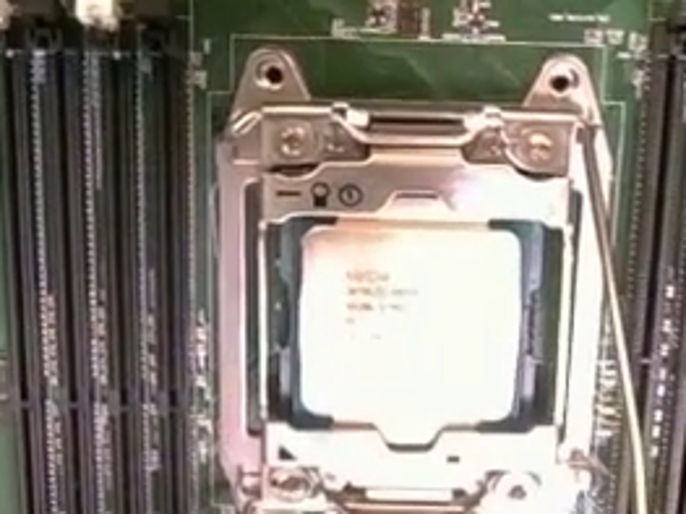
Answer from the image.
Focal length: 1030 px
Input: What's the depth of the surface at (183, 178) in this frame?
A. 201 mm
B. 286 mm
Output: A. 201 mm
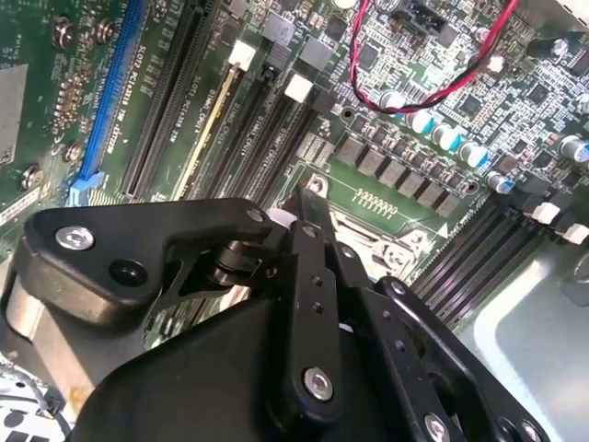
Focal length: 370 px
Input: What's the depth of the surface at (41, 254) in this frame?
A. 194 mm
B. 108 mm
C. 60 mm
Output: C. 60 mm
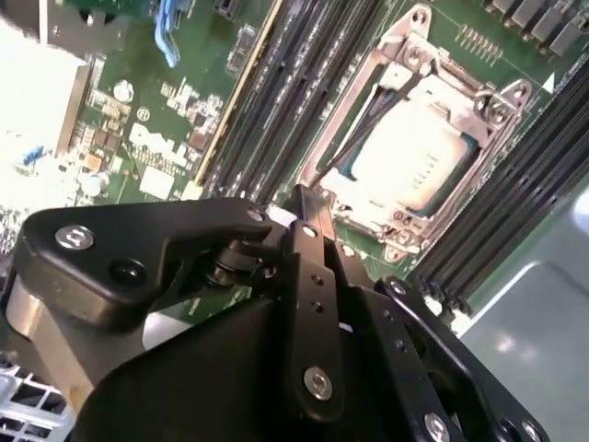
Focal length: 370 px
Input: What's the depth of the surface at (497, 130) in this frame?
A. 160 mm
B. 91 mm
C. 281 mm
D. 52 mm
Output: A. 160 mm
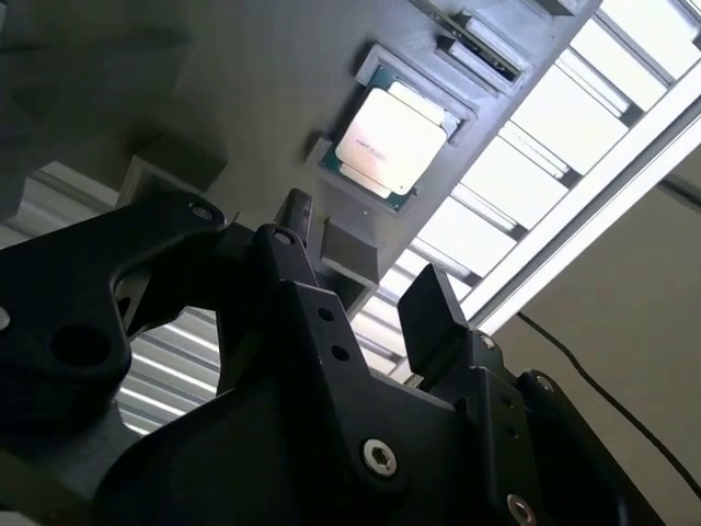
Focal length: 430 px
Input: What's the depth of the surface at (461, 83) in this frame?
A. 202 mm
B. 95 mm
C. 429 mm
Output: A. 202 mm
